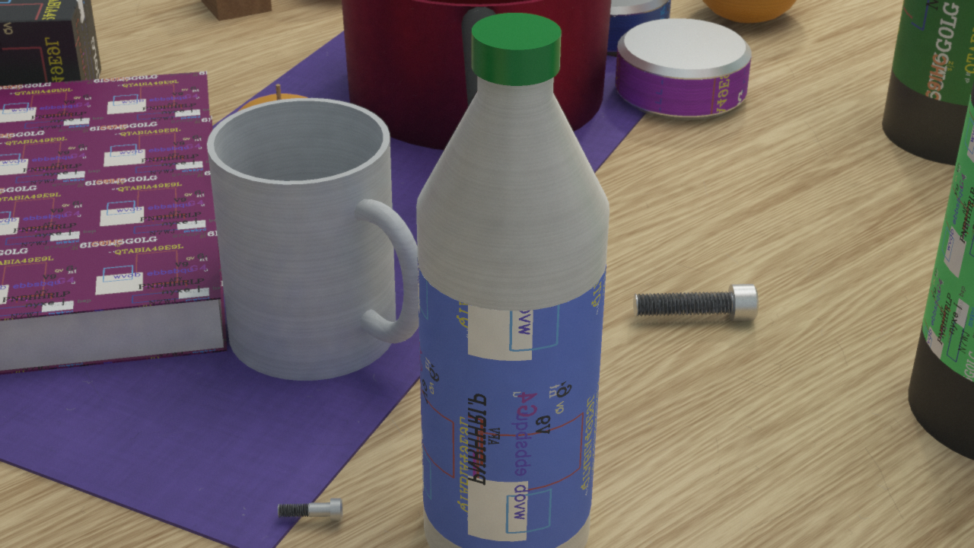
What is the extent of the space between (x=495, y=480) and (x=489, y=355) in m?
0.059

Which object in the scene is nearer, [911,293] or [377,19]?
[911,293]

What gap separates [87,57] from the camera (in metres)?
0.920

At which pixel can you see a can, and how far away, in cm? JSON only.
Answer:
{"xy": [682, 68], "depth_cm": 89.1}

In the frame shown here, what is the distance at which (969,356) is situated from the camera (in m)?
0.623

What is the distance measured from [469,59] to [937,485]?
0.990ft

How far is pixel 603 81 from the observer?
921 millimetres

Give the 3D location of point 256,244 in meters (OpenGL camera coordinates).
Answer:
(-0.103, 0.013, -0.648)

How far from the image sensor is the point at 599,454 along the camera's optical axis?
646mm

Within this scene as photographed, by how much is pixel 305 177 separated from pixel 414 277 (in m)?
0.109

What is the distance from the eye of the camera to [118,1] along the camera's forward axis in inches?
41.88

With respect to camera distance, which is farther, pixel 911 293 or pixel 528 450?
pixel 911 293

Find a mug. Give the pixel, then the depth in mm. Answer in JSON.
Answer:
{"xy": [310, 238], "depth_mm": 643}

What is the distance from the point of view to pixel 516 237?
1.616 ft

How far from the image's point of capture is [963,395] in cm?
63.3

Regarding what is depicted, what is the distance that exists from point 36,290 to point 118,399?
0.069 meters

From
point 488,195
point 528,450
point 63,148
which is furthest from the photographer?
point 63,148

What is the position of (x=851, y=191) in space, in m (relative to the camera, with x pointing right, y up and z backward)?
(0.211, 0.048, -0.841)

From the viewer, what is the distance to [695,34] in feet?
3.063
